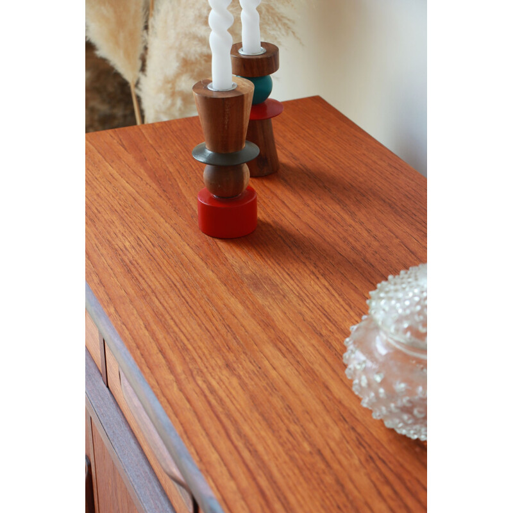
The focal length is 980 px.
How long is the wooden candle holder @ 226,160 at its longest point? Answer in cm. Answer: ~16.1 cm.
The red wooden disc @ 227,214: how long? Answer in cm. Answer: ~6.0 cm.
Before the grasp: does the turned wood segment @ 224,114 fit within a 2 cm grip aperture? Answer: No.
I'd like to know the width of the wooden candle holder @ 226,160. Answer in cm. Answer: ~6.2 cm.
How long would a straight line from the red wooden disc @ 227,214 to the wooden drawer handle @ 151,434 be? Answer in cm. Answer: ~23.9 cm.
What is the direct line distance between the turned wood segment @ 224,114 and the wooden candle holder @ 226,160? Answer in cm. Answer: ~5.1 cm.
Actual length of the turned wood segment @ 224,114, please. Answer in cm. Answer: ~7.4 cm.
